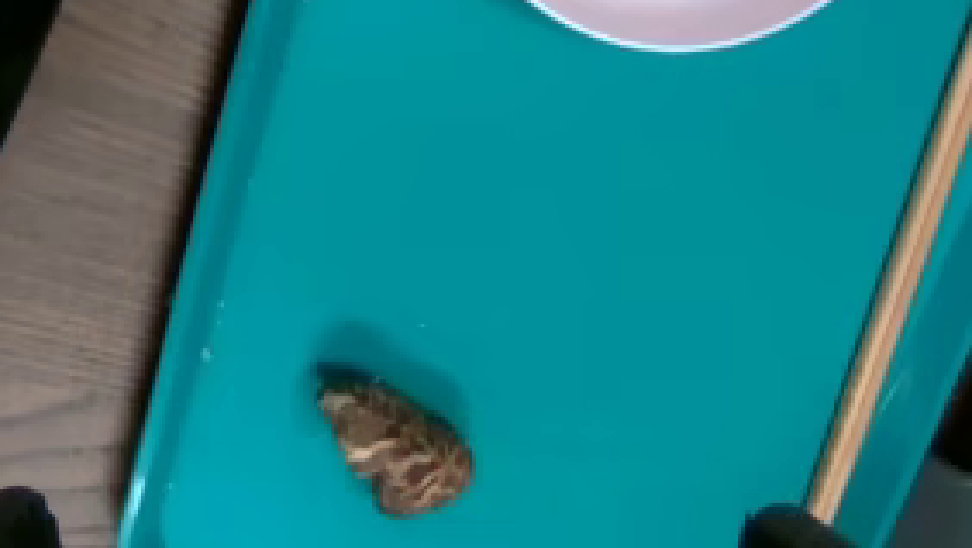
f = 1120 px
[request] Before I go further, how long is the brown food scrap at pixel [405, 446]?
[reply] 49 millimeters, roughly.
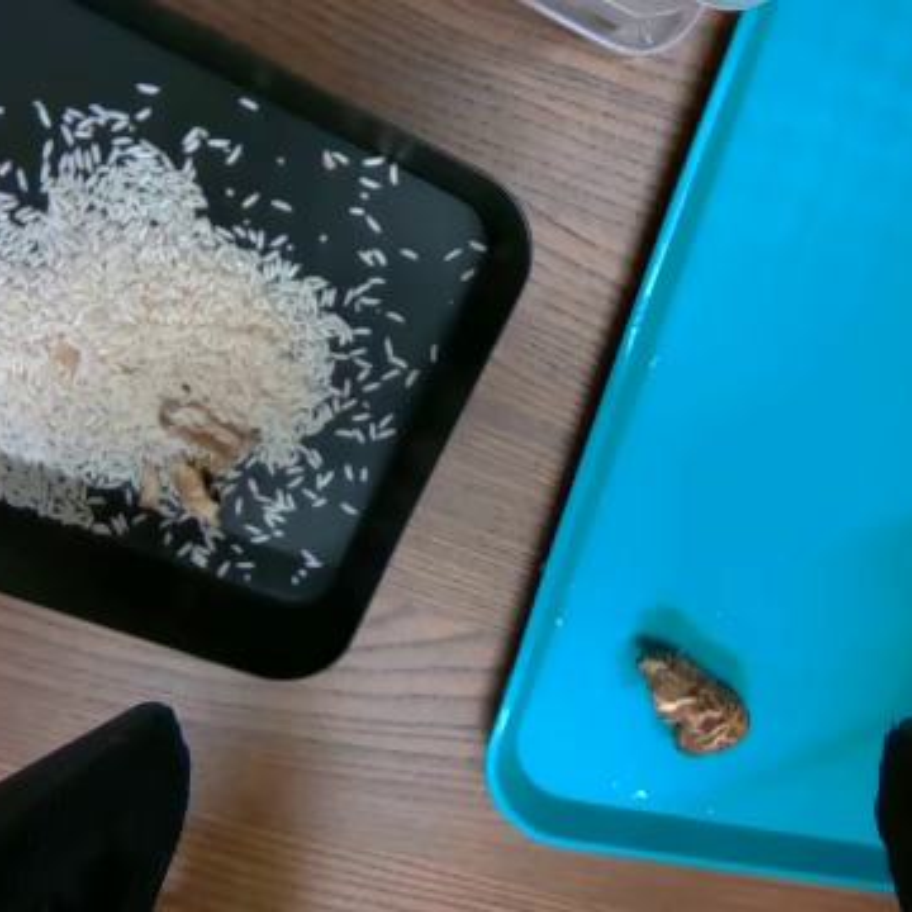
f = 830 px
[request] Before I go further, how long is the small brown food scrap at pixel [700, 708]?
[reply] 49 millimeters, roughly.
